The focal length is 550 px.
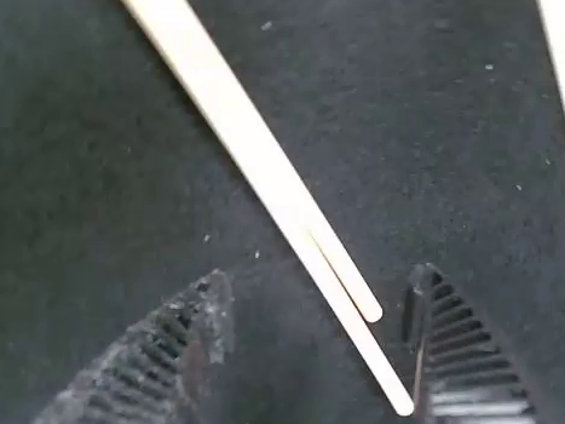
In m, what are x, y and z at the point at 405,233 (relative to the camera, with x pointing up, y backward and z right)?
(-0.006, -0.164, 0.037)

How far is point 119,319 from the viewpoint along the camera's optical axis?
5.79 inches

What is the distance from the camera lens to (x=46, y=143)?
140 millimetres

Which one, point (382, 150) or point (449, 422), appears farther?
point (382, 150)

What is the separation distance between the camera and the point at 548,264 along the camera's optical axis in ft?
0.578

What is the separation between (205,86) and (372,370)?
9.5 cm

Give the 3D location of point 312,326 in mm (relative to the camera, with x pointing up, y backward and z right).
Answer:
(-33, -160, 9)

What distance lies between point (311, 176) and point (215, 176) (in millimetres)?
27

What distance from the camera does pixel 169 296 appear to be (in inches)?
5.89

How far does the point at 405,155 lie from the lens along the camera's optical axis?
0.162 meters

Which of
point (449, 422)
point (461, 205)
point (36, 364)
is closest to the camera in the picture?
point (449, 422)

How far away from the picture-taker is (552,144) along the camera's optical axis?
17.3cm

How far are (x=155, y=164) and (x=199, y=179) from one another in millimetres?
12

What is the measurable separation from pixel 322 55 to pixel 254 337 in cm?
8.2

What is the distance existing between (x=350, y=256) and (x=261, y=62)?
0.060 metres

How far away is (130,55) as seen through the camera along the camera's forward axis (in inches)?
5.61

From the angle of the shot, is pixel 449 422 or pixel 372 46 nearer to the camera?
pixel 449 422

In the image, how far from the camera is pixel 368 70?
0.516 ft

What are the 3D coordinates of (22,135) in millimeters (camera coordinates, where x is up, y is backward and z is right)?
(19, -138, -66)

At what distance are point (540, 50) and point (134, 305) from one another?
0.461 feet

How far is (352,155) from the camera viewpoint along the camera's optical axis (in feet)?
0.519

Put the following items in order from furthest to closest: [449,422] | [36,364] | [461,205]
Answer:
[461,205]
[36,364]
[449,422]

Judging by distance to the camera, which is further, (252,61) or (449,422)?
(252,61)
